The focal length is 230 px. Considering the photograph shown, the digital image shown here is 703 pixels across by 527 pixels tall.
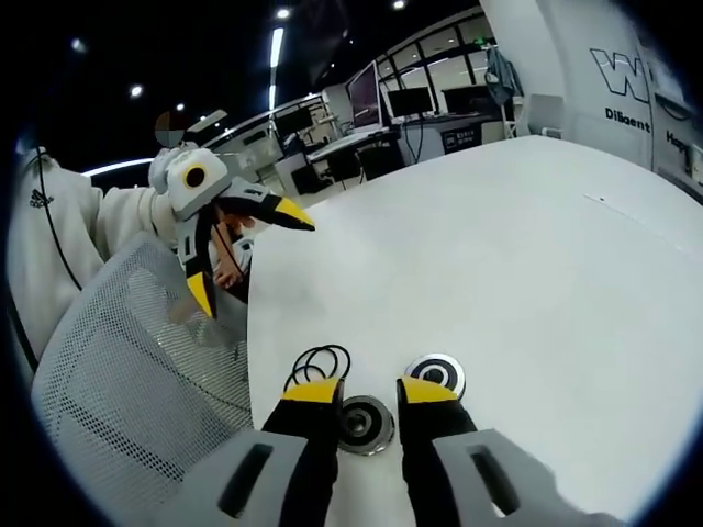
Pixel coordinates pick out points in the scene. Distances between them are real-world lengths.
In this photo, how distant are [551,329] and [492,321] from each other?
57mm

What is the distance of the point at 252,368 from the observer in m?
0.209

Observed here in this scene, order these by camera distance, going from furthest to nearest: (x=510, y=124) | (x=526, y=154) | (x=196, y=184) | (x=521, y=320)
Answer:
(x=510, y=124) → (x=526, y=154) → (x=196, y=184) → (x=521, y=320)

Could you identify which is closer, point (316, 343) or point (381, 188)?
point (316, 343)

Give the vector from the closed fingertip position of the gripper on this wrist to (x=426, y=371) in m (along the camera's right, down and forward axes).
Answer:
(0.040, 0.006, 0.014)

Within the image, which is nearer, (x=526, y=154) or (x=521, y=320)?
(x=521, y=320)

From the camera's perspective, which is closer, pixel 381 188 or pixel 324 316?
pixel 324 316

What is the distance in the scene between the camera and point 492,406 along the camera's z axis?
0.386 feet

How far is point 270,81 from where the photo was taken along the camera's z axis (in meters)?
3.140

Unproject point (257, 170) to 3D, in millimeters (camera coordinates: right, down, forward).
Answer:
(-2467, -2362, 4806)

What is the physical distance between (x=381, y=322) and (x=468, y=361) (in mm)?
88

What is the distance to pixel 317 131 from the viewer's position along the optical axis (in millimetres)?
3690

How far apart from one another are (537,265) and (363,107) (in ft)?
2.616

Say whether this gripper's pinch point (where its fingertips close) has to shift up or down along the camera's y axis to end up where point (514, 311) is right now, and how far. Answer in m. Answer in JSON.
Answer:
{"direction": "up", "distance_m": 0.025}

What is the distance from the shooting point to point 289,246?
414 millimetres

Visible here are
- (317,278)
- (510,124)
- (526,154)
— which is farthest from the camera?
(510,124)

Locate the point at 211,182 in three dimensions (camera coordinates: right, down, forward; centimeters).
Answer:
(-16.7, -9.7, 20.8)

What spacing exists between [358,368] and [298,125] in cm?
368.7

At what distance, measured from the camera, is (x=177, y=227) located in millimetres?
213

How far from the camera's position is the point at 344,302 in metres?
0.250

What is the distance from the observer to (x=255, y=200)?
9.14 inches

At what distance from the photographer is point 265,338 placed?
23.9 centimetres

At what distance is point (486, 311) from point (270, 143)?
5783 mm

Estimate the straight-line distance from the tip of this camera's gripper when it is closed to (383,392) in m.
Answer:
0.045

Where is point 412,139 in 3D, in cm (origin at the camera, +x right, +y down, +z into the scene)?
(47.1, -118.3, 185.1)

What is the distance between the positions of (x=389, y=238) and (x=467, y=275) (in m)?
0.134

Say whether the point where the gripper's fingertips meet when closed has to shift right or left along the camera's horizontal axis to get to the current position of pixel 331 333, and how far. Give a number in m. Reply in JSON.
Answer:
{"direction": "left", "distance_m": 0.033}
